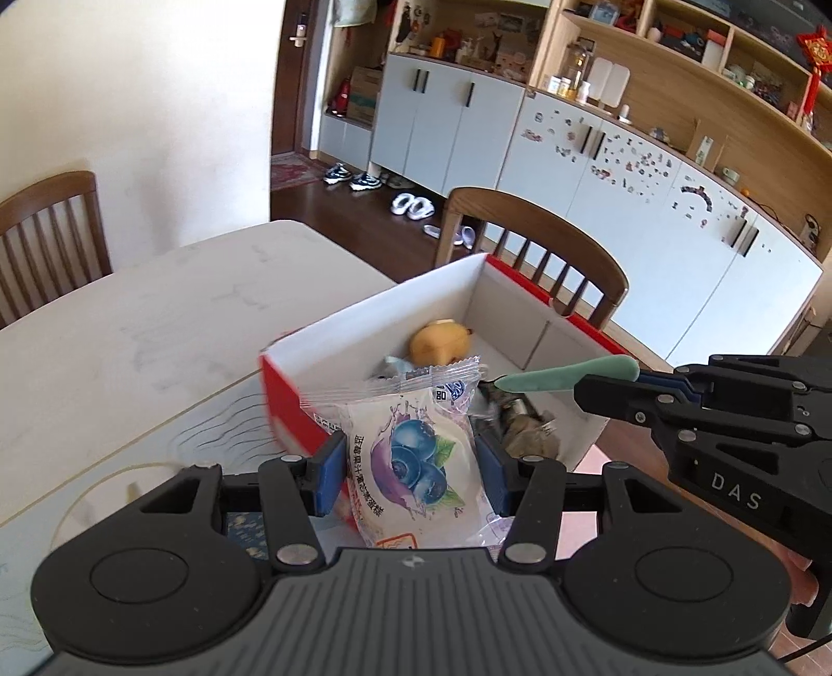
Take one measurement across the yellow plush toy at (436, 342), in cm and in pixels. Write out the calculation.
Actual size ~ 6.6 cm
Edge pixels: (409, 344), (469, 340)
Size in the image = sqrt((469 - 409)**2 + (344 - 340)**2) = 60 px
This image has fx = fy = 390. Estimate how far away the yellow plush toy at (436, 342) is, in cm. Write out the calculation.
Distance = focal length * actual size / size in the image = 390 * 6.6 / 60 = 42.9 cm
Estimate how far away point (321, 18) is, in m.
2.026
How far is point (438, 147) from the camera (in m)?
2.055
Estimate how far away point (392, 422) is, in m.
0.137
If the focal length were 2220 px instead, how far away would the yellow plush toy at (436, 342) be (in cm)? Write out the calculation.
Distance = focal length * actual size / size in the image = 2220 * 6.6 / 60 = 244.2 cm
